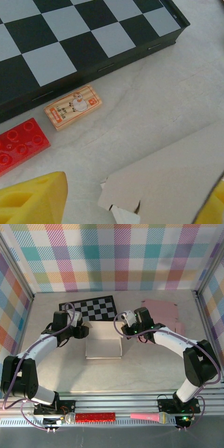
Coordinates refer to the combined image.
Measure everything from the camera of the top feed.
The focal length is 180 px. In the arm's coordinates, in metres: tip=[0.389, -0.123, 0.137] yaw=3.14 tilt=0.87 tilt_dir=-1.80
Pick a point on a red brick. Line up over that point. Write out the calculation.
Red brick: at (10, 149)
Spot straight below the gripper: (94, 184)
Gap right in the image: about -0.082 m
Gap up in the image: about 0.030 m
Image right, in the arm's axes = (cos(yaw), sin(yaw)) = (cos(3.14), sin(3.14)) = (-1.000, 0.002)
Image up, in the arm's axes = (-sin(yaw), cos(yaw)) = (-0.002, -1.000)
Move = gap right * image right + gap up * image up = -0.082 * (-1.000, 0.002) + 0.030 * (-0.002, -1.000) = (0.082, -0.030) m
Target = tip + move = (0.389, -0.123) + (0.082, -0.030) = (0.471, -0.153) m
Length of the move = sqrt(0.082^2 + (-0.030)^2) = 0.087 m
Lined up already (within 0.02 m)? 0.087 >= 0.02, so no
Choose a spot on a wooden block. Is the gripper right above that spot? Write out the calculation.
Wooden block: at (72, 106)
Spot straight below the gripper: (94, 184)
Gap right in the image: about -0.029 m
Gap up in the image: about 0.081 m
Image right, in the arm's axes = (cos(yaw), sin(yaw)) = (cos(3.14), sin(3.14)) = (-1.000, 0.002)
Image up, in the arm's axes = (-sin(yaw), cos(yaw)) = (-0.002, -1.000)
Move = gap right * image right + gap up * image up = -0.029 * (-1.000, 0.002) + 0.081 * (-0.002, -1.000) = (0.029, -0.081) m
Target = tip + move = (0.389, -0.123) + (0.029, -0.081) = (0.418, -0.204) m
Length of the move = sqrt(0.029^2 + (-0.081)^2) = 0.086 m
Lined up (within 0.02 m)? 0.086 >= 0.02, so no
